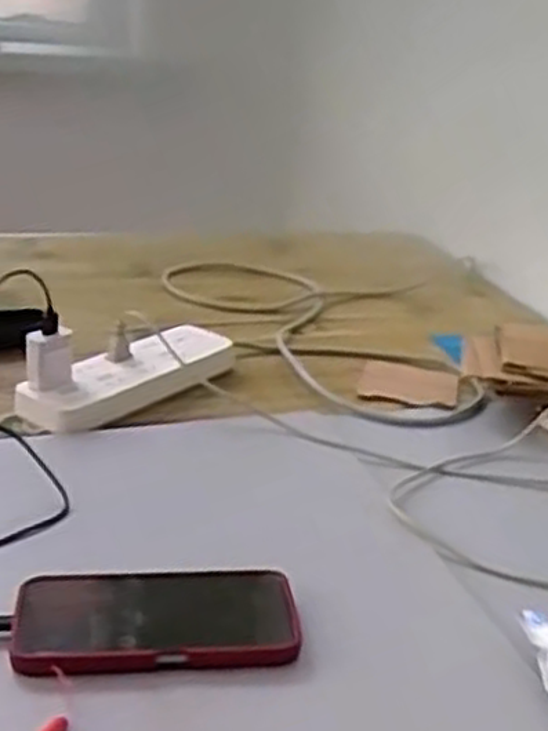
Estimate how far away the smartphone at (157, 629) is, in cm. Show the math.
Edges: (11, 626), (299, 618)
Real size across the line of sight ≈ 17.7 cm
Apparent size = √((299 - 11)² + (626 - 618)²) = 288 px
Focal length ≈ 970 px
Distance = focal length · real size / apparent size = 970 · 17.7 / 288 = 59.6 cm
